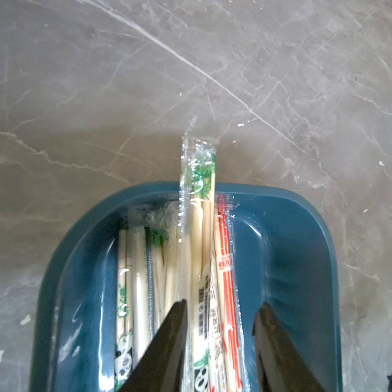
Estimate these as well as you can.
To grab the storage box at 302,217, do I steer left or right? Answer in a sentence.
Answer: With respect to the fingers, the storage box at 302,217 is located on the right.
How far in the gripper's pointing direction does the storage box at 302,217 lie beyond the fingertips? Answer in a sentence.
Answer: The approach-axis offset between the TCP and the storage box at 302,217 is 6.1 centimetres.
